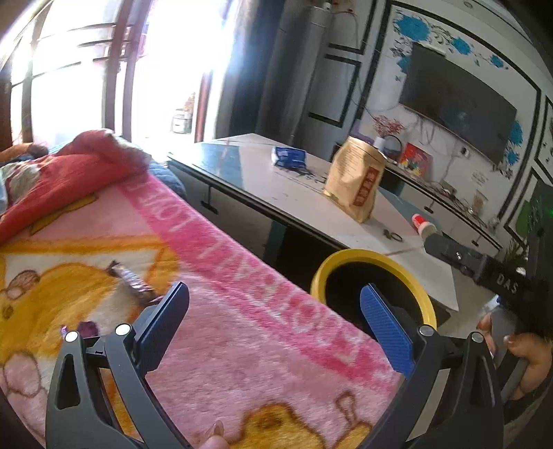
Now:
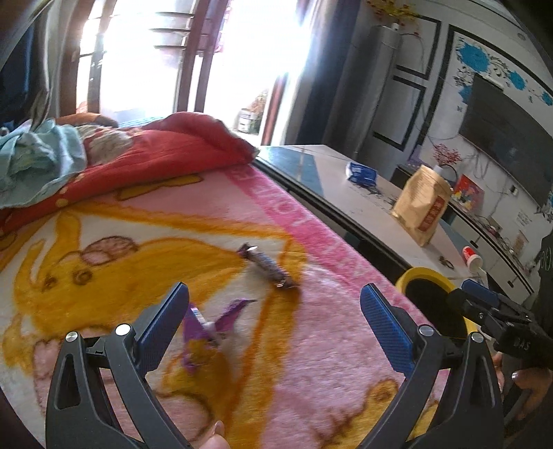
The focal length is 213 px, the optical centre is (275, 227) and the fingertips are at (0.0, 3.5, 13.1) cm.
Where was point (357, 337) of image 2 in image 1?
[230, 354]
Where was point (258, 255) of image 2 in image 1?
[120, 271]
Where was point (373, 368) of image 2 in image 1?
[251, 391]
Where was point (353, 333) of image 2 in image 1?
[225, 350]
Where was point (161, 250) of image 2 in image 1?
[54, 278]
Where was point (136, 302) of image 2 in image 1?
[39, 327]
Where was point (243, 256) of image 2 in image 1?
[110, 274]
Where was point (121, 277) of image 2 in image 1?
[29, 307]
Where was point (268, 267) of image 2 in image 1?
[129, 283]
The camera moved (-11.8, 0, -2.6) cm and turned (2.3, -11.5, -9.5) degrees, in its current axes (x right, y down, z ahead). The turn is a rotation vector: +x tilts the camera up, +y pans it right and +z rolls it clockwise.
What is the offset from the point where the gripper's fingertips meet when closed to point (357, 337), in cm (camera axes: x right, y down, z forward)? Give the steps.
Match in image 1: (230, 354)
Lens distortion: too large to triangulate
Depth ≈ 19.9 cm
Right of the camera ≈ 9.0 cm
Down from the camera ≈ 12.1 cm
Offset = (right, down, depth) − fingertips = (9.0, 12.1, 19.9) − (0.0, 3.5, 13.1) = (9.0, 8.6, 6.8) cm
If I closed now, would that point be between the fingertips? no
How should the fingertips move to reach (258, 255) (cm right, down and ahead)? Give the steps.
Match in image 1: (120, 271)
Lens distortion: too large to triangulate
Depth ≈ 24.2 cm
Right of the camera = (x − centre x) × depth ÷ focal length = (258 − 275) × 24.2 ÷ 213 = -1.9 cm
Down from the camera = (y − centre y) × depth ÷ focal length = (255 − 227) × 24.2 ÷ 213 = 3.2 cm
Offset = (right, down, depth) − fingertips = (-1.9, 3.2, 24.2) − (0.0, 3.5, 13.1) = (-1.9, -0.3, 11.1) cm
If I closed now, would that point be between the fingertips? no
